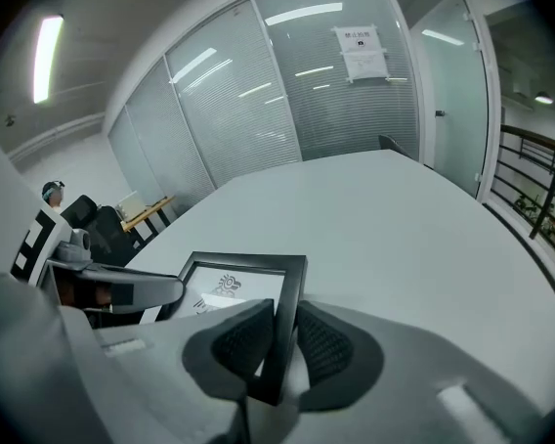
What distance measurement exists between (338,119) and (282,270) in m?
1.386

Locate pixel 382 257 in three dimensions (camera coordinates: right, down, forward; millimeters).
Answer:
(156, 52, 188)

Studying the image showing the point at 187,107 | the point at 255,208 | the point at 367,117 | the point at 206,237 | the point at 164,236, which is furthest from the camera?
the point at 187,107

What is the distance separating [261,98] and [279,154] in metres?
0.538

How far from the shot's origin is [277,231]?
324mm

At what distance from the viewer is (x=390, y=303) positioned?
0.134 m

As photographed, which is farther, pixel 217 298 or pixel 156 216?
pixel 156 216

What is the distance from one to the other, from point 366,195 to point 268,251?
0.924ft

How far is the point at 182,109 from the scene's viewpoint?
1.271m

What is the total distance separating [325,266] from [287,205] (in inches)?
9.25

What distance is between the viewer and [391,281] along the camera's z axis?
0.155 metres

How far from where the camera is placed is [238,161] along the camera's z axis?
1.509 m

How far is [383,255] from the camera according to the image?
190 mm

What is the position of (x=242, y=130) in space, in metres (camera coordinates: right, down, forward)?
(-0.340, -0.890, 1.307)

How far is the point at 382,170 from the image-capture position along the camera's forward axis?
0.443m

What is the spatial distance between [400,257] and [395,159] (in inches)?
21.77

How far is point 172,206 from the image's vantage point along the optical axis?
88.32 inches

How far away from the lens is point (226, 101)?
1.165 meters

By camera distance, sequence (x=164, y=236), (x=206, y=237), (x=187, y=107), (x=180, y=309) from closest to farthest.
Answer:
1. (x=180, y=309)
2. (x=206, y=237)
3. (x=164, y=236)
4. (x=187, y=107)

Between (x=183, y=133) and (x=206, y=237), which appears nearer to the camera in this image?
(x=206, y=237)

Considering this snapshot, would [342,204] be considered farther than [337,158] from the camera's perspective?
No

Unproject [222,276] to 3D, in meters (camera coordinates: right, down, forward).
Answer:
(-0.062, 0.060, 0.154)

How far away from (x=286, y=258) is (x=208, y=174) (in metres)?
1.878
